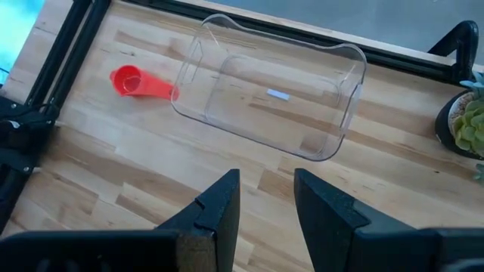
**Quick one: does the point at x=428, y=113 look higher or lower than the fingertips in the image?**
In the image, the point at x=428, y=113 appears higher than the fingertips.

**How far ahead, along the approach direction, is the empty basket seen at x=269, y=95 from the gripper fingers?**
Looks like 14.0 in.

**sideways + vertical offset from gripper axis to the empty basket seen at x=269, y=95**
It's 1.2 in right and 1.3 in down in the gripper's frame.

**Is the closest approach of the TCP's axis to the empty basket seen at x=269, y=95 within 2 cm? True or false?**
false

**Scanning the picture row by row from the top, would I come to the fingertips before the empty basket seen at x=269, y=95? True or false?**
False.

